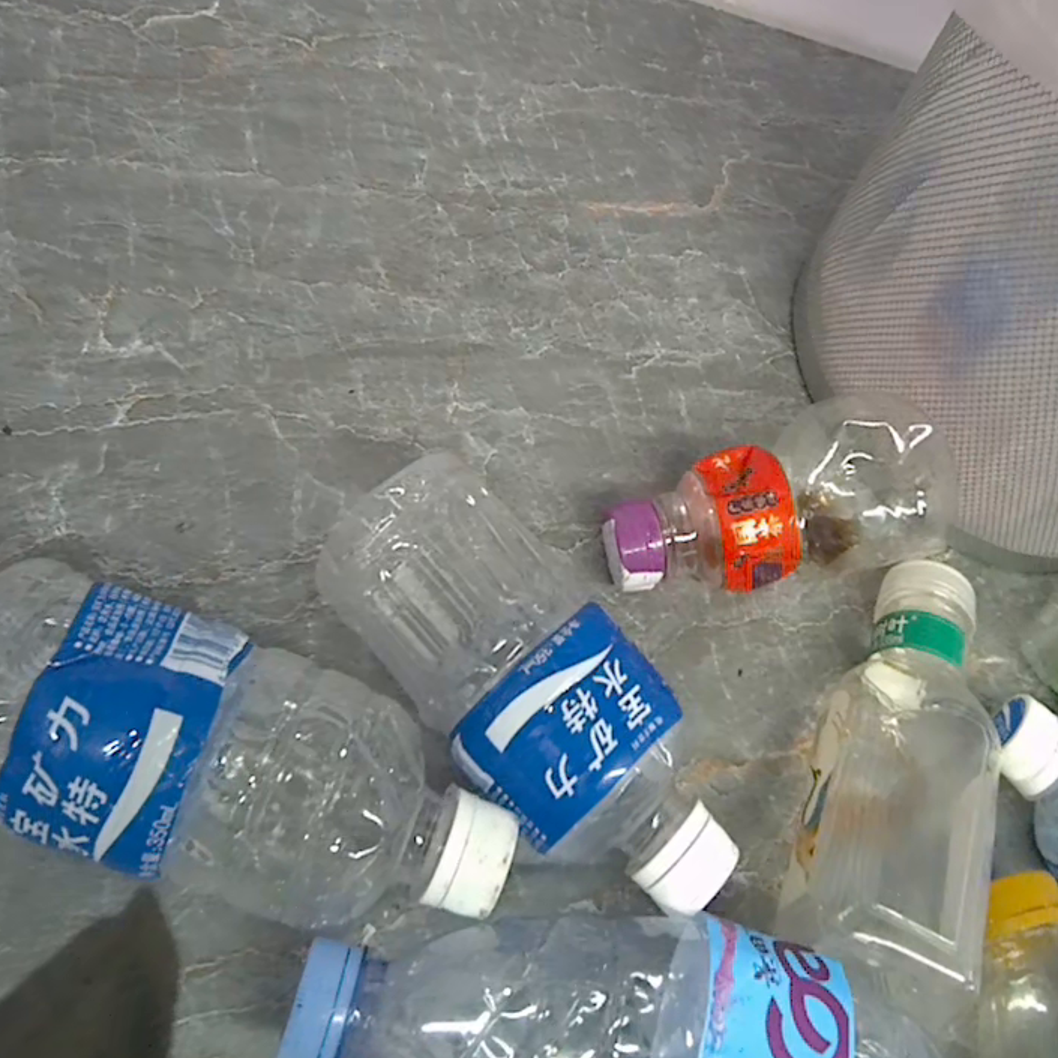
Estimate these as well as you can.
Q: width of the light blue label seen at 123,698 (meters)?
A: Maybe 0.046 m.
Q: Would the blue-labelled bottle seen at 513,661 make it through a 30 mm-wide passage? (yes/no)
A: no
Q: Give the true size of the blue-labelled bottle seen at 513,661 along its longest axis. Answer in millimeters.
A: Estimated 165 mm.
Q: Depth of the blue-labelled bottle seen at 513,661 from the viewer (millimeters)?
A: Close to 328 mm.
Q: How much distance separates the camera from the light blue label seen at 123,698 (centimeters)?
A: Depth: 27.3 cm.
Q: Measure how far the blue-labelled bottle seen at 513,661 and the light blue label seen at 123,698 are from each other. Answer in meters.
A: Around 0.113 m, point to point.
